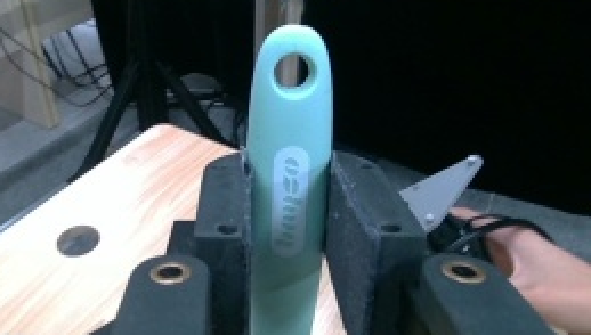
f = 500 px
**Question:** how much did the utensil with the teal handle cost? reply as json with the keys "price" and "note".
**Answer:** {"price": null, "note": "can't tell the price from the photo"}

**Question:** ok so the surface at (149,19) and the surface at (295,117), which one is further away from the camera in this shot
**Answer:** surface at (149,19)

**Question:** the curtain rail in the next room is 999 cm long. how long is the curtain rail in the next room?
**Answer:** the curtain rail in the next room is 999 cm long.

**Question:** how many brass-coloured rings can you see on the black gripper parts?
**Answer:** two brass-coloured rings

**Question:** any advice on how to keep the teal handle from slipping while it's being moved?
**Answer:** keep a firm, even squeeze on both sides of the handle and move it slowly.

